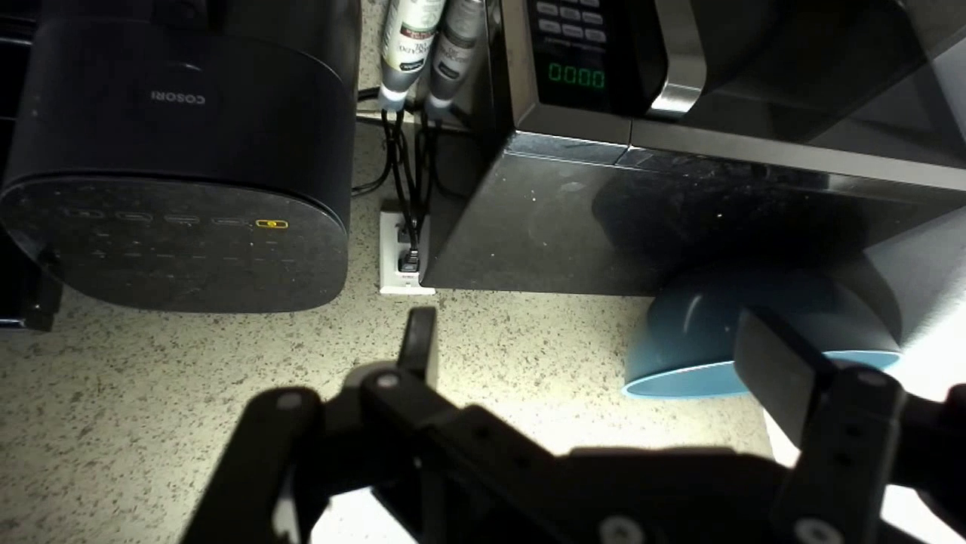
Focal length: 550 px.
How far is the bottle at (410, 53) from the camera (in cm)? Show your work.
Physical span ≈ 4.9 cm
Endpoints: (383, 44), (426, 58)
Span in the image = √((426 - 383)² + (58 - 44)²) = 45 px
Depth = focal length × physical span / span in the image = 550 × 4.9 / 45 = 59.9 cm
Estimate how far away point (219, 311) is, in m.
0.589
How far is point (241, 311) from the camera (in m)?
0.595
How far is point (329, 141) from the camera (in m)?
0.464
